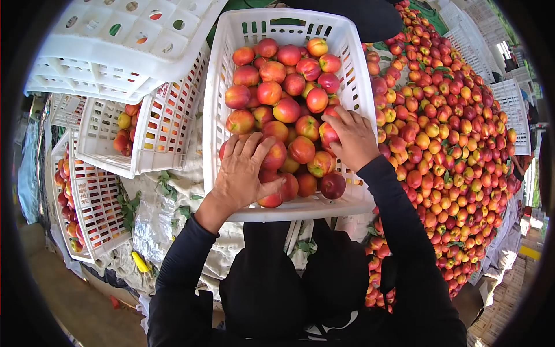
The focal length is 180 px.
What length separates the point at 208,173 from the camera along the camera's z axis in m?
0.310

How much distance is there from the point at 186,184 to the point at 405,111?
0.937m

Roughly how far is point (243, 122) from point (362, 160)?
0.911ft

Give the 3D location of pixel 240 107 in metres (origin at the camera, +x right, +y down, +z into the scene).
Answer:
(-0.101, -0.152, 0.395)

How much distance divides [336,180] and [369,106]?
0.187m

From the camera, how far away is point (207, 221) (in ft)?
0.861

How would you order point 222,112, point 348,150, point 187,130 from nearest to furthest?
point 348,150
point 222,112
point 187,130

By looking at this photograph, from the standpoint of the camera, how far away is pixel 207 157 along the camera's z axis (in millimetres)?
309

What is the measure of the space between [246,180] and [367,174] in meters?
0.204

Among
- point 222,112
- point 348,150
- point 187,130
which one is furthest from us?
point 187,130

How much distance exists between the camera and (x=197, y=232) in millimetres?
254

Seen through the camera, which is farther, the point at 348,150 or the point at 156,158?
the point at 156,158

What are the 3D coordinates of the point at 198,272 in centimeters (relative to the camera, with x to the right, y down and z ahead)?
(-15.7, 18.7, 26.5)

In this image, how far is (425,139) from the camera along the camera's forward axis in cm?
56.9

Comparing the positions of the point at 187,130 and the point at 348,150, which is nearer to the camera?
the point at 348,150

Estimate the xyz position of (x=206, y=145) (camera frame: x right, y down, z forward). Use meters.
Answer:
(-0.144, -0.049, 0.308)

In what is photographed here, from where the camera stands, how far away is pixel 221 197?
0.280m

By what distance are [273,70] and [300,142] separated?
196 millimetres

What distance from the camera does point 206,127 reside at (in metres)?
0.305

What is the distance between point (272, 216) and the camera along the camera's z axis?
32.2 centimetres

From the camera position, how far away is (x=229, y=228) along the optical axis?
610 millimetres

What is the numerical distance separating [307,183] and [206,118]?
276 millimetres

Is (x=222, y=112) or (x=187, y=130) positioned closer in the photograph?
(x=222, y=112)
